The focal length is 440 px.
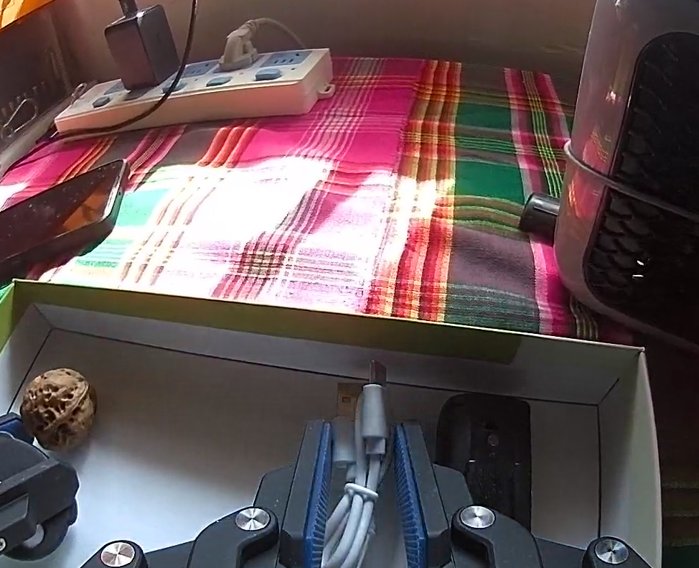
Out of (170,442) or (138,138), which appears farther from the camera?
(138,138)

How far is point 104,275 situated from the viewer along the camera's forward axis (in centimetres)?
19.7

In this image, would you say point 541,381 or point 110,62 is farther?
point 110,62

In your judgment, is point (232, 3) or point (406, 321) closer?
point (406, 321)

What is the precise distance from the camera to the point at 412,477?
0.297 feet

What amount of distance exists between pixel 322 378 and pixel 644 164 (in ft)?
0.40

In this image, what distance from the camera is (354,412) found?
0.407ft

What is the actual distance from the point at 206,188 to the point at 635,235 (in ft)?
0.69

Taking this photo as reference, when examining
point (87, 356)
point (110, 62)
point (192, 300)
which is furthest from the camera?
point (110, 62)

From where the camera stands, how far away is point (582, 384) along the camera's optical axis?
4.64 inches

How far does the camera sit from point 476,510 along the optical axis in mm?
76

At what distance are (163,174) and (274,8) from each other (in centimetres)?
24.7

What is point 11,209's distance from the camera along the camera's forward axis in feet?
0.83

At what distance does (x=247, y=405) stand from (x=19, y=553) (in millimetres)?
101

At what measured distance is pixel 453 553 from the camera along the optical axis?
0.07m

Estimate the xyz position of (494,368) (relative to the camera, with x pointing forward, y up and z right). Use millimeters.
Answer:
(121, -24, 42)

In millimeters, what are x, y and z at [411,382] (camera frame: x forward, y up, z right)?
(136, -31, 19)

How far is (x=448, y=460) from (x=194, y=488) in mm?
80

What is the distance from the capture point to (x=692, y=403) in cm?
12.3

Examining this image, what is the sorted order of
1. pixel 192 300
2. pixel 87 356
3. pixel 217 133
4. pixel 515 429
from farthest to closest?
pixel 217 133 → pixel 87 356 → pixel 192 300 → pixel 515 429

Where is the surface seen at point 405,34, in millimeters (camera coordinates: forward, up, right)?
(371, 239, 51)

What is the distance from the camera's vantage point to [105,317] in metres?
0.15

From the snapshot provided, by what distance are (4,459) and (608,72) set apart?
0.22 meters
